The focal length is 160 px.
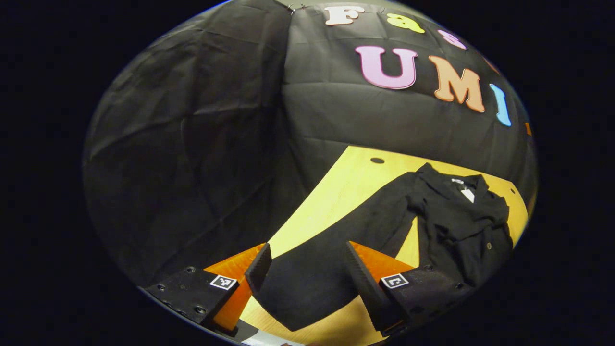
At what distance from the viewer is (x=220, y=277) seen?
6.3 centimetres

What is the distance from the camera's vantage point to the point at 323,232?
21.8 cm

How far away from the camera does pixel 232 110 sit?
0.431 meters

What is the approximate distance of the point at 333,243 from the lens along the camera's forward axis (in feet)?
0.646

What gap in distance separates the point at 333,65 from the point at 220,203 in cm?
84.5

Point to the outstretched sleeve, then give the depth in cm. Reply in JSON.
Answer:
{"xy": [331, 254], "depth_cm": 17.8}

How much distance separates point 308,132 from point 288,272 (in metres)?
0.750

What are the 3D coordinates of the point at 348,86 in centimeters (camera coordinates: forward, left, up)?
(59.1, -19.3, 47.1)

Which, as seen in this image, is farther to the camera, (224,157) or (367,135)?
(367,135)

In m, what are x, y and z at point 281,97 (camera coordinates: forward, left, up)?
(0.750, 0.143, 0.491)

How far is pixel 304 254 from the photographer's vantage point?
0.181 m

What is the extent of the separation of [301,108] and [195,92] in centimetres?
56.4

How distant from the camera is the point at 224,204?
0.454 m

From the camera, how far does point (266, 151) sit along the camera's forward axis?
2.216 feet

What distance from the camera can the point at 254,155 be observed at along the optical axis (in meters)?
0.596

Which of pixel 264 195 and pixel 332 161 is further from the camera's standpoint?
pixel 332 161

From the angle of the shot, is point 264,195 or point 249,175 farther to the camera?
point 264,195

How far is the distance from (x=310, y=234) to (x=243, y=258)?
13.9 cm
